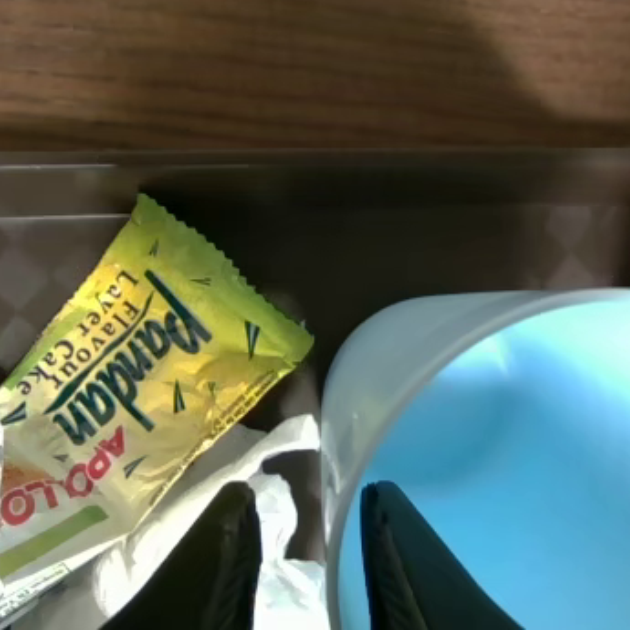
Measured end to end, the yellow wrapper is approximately 71 mm.
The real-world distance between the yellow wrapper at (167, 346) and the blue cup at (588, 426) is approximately 96 mm.
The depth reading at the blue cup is 128 mm.
